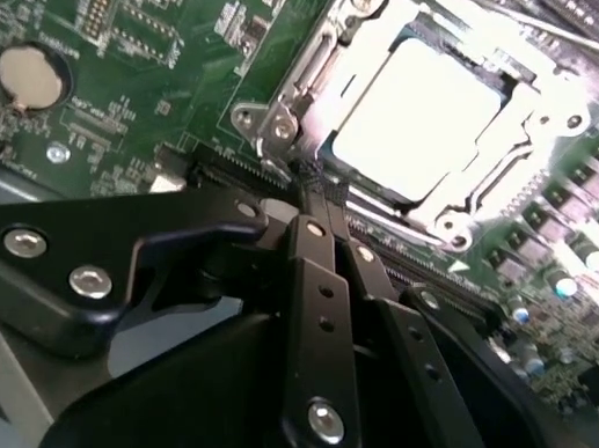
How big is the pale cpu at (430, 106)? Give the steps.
Physical size ≈ 4.4 cm
Edge pixels: (376, 181), (461, 64)
Size in pixels = √((461 - 376)² + (181 - 64)²) = 145 px
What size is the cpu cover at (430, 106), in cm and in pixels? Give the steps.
Physical size ≈ 4.4 cm
Edge pixels: (377, 182), (460, 65)
Size in pixels = √((460 - 377)² + (182 - 65)²) = 143 px
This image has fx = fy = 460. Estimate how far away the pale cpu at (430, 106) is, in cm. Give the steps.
Depth = focal length × physical size / size in pixels = 460 × 4.4 / 145 = 14.0 cm
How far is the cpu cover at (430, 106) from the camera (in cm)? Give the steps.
Depth = focal length × physical size / size in pixels = 460 × 4.4 / 143 = 14.2 cm
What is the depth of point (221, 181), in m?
0.163
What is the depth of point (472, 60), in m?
0.139
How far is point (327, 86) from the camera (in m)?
0.142
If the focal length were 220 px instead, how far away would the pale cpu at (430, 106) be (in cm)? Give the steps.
Depth = focal length × physical size / size in pixels = 220 × 4.4 / 145 = 6.7 cm
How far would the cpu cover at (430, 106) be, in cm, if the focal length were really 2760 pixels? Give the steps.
Depth = focal length × physical size / size in pixels = 2760 × 4.4 / 143 = 84.9 cm
